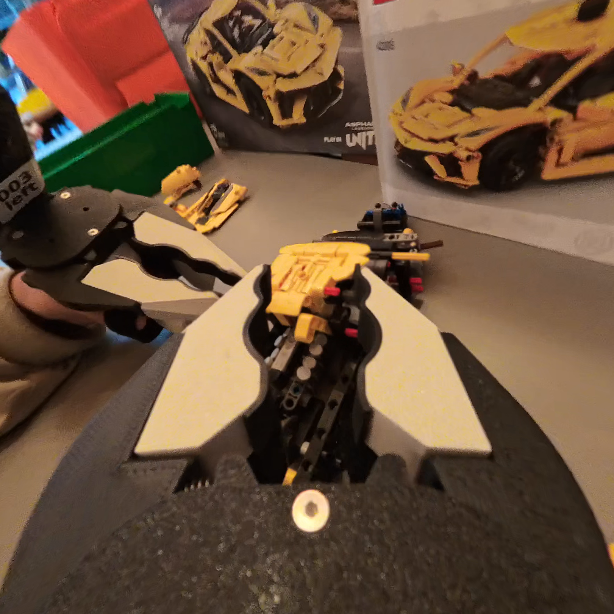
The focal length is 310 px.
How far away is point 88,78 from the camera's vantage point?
61.1 centimetres

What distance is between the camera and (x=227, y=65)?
426 mm

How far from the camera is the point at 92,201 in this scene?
0.218 m

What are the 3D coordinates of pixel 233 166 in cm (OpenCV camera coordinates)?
(-12.4, -24.2, 52.2)

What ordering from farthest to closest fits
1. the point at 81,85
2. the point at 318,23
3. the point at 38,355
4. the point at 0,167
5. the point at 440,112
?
the point at 81,85 → the point at 318,23 → the point at 38,355 → the point at 440,112 → the point at 0,167

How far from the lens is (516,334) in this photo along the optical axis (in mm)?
183

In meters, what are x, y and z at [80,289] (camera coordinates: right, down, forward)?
(-0.137, -0.010, 0.191)

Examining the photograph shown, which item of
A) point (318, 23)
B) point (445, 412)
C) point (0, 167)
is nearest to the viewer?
point (445, 412)

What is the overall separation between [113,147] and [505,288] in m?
0.577

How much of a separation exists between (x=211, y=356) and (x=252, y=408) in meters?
0.022

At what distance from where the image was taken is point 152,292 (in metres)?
0.194

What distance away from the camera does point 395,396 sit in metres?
0.073

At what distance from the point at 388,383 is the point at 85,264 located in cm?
20.8

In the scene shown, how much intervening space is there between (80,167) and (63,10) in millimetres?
314

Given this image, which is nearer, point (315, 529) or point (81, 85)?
point (315, 529)

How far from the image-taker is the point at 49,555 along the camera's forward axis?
0.050 metres

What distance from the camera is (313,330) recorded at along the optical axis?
165 millimetres

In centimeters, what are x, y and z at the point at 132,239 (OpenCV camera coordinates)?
(-12.7, -4.9, 22.6)

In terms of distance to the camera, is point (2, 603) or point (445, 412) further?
point (445, 412)

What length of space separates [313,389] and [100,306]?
0.453ft

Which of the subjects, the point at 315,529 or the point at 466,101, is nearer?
the point at 315,529

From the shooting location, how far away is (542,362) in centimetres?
16.9

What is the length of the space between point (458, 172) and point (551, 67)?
7.6cm
